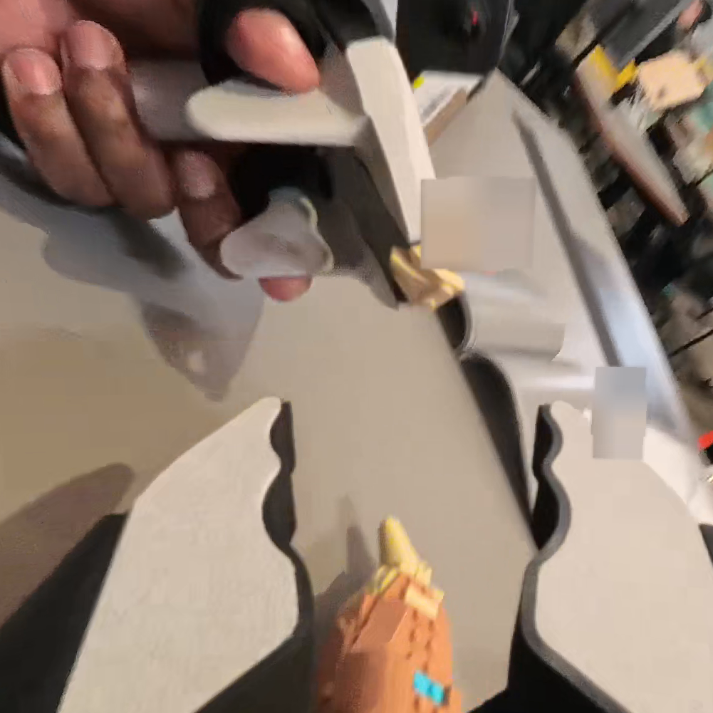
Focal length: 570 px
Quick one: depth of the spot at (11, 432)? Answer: roughly 18.6 cm
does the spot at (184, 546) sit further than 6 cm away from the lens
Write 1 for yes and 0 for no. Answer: 1
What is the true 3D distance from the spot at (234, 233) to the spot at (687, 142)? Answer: roughly 563.7 cm
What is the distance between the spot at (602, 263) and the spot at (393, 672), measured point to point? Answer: roughly 67.8 cm
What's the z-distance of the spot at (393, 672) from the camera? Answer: roughly 16.2 cm
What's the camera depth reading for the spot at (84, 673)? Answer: roughly 6.6 cm
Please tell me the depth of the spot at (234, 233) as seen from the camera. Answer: roughly 21.2 cm
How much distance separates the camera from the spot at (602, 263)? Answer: roughly 72.8 cm
